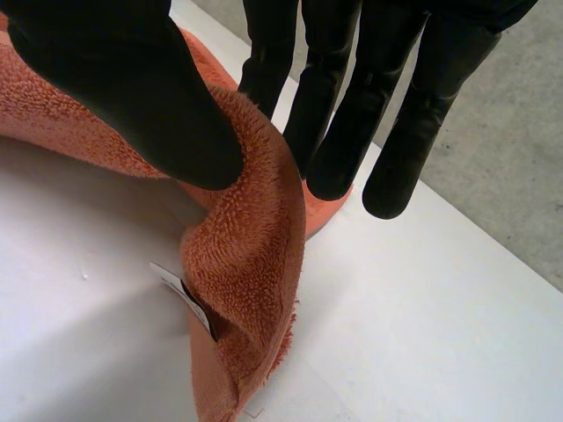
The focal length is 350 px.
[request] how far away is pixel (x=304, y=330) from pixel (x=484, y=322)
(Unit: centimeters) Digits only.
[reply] 24.4
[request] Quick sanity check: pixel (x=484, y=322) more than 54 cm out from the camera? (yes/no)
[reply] no
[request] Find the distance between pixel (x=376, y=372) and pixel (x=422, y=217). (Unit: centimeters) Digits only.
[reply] 33.8
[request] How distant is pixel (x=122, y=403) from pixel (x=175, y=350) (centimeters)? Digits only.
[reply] 3.3
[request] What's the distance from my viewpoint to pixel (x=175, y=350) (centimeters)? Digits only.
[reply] 17.3
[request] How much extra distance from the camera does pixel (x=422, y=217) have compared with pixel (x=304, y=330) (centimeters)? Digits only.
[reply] 28.8
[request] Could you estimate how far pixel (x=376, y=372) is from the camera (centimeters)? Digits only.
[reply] 23.6
